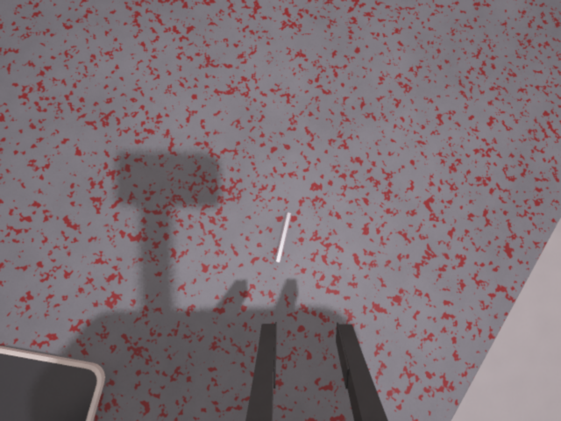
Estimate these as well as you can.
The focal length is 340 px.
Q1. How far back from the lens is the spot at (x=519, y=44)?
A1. Around 11.8 inches.

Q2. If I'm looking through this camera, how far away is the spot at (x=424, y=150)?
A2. Around 10.5 inches.

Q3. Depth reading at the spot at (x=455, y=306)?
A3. Around 9.5 inches.

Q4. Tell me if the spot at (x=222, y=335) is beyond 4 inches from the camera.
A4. Yes.

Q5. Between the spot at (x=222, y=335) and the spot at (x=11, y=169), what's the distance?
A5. Around 7.1 inches.

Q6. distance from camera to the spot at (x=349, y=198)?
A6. Around 9.9 inches.

